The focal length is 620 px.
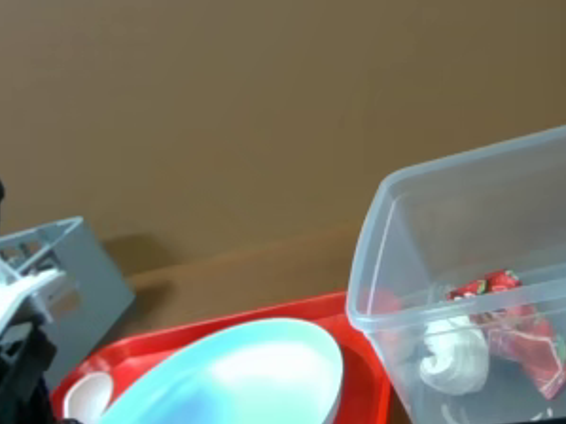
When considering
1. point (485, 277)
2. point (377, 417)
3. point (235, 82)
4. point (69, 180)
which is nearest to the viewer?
point (377, 417)

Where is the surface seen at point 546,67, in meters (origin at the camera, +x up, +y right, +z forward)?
(0.130, 0.235, 0.521)

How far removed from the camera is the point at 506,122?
1.812 feet

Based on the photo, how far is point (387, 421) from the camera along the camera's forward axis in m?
0.34

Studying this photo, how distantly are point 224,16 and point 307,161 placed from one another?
0.16 metres

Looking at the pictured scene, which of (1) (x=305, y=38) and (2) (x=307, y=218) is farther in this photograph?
(2) (x=307, y=218)

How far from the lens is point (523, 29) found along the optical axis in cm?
51.2

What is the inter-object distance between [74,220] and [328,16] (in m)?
0.33

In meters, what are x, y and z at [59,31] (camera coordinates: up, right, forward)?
(0.174, -0.210, 0.638)

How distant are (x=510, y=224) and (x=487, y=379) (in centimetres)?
16.7

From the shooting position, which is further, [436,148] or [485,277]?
[436,148]

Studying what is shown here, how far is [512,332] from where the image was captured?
26.3 cm

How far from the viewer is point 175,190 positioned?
685 millimetres

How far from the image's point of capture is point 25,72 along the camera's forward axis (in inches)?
26.35

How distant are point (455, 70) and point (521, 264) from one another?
204 mm

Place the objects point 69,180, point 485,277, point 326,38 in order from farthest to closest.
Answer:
point 69,180
point 326,38
point 485,277

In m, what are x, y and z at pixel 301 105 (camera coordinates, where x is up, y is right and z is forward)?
(0.103, 0.021, 0.601)

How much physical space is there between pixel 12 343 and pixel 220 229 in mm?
328

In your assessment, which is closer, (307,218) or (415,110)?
(415,110)

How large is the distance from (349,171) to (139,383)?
27.7cm

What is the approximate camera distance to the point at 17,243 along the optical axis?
2.312ft

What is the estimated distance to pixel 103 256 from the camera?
2.189 ft

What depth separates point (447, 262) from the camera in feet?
1.44
